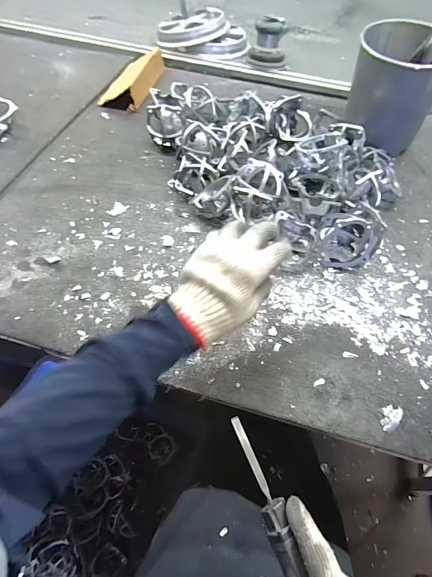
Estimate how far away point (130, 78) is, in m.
0.765
